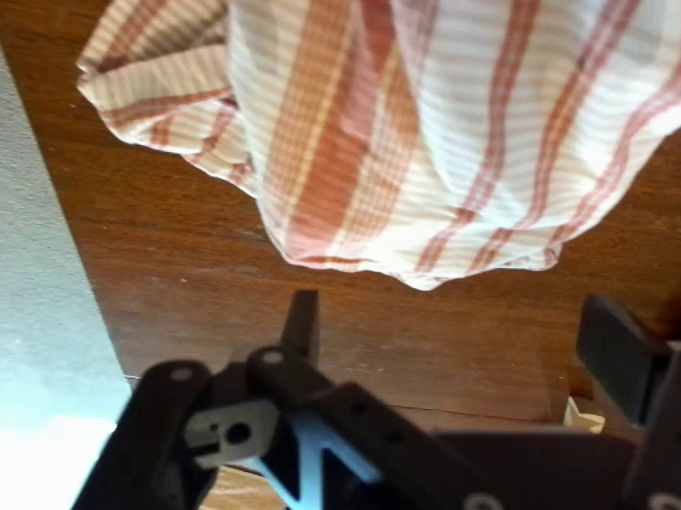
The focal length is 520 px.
Query: The towel at pixel (481, 142) — depth?
[A] 0.024 m
[B] 0.048 m
[C] 0.098 m
[D] 0.199 m
Result: [D]
Query: The surface at (305, 153) — depth?
[A] 0.393 m
[B] 0.226 m
Result: [B]
Query: The surface at (90, 258) — depth?
[A] 0.681 m
[B] 0.367 m
[C] 1.266 m
[D] 2.354 m
Result: [B]
